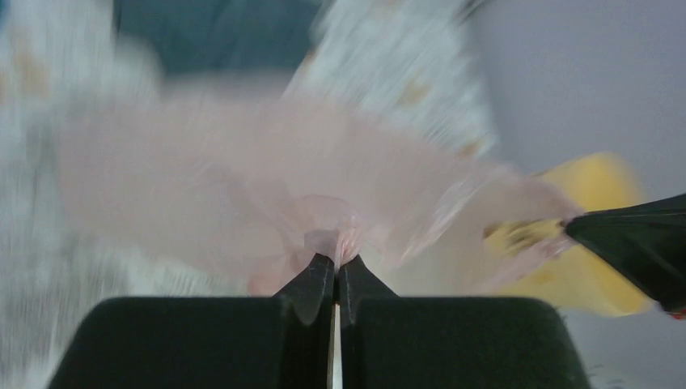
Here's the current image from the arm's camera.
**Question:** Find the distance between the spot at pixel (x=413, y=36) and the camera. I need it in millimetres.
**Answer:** 755

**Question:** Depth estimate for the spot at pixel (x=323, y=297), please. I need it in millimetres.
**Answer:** 84

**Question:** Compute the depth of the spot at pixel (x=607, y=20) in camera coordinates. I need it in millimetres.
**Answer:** 663

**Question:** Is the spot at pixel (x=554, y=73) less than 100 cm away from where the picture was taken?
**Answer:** Yes

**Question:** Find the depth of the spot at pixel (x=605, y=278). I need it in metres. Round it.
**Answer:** 0.45

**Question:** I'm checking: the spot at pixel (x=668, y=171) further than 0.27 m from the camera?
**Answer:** Yes

